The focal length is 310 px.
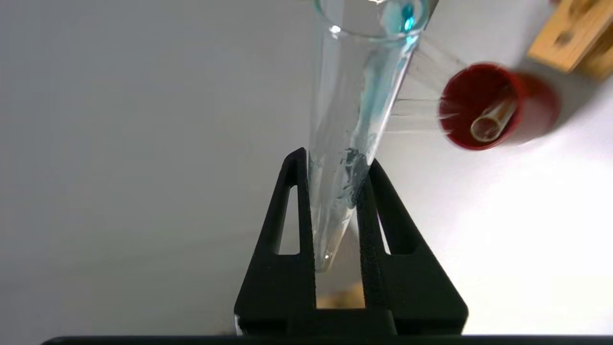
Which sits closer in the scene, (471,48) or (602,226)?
(602,226)

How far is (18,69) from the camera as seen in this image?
0.912 feet

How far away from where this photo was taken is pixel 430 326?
0.215 feet

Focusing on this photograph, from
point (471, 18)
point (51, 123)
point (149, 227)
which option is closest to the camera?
point (51, 123)

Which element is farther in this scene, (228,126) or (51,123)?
(228,126)

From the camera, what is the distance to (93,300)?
492mm

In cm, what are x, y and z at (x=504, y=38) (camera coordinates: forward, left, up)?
(34.6, -22.8, 14.9)

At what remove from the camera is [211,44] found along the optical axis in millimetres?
333

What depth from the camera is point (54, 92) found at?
0.301 m

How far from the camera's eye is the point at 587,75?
28.8 centimetres

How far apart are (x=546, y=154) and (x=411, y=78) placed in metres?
0.208

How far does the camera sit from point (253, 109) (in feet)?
1.334

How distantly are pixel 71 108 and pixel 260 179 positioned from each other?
260 mm

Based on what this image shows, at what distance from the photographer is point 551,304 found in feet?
1.081

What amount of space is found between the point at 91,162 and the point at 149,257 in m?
0.196

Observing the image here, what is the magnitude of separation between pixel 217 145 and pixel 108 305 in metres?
0.348

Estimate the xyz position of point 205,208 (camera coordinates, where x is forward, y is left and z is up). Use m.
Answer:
(0.480, 0.153, -0.060)

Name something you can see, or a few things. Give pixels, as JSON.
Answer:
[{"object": "clear test tube", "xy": [355, 95]}]
